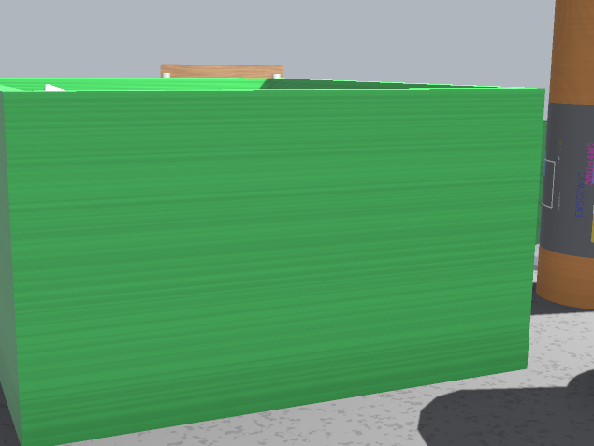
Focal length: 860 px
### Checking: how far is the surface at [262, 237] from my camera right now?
44.1 centimetres

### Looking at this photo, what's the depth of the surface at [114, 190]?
40.5 centimetres

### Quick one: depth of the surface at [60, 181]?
39.3 centimetres

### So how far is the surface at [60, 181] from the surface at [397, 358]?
21.4 centimetres

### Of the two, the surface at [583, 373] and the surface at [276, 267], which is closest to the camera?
The surface at [276, 267]

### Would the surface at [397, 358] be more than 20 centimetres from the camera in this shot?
Yes

